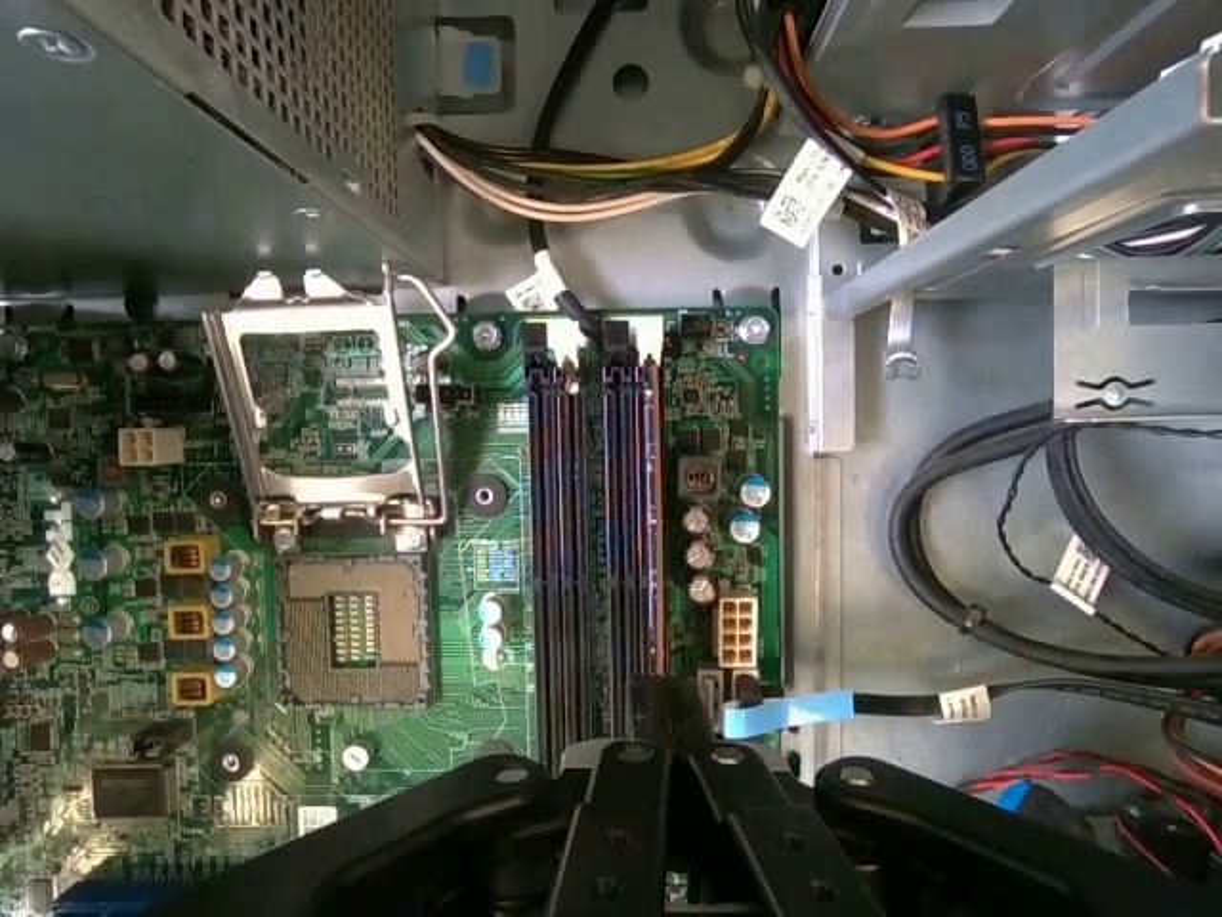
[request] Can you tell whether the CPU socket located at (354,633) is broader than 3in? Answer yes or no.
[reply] no
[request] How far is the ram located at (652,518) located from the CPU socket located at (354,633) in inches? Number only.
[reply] 3.5
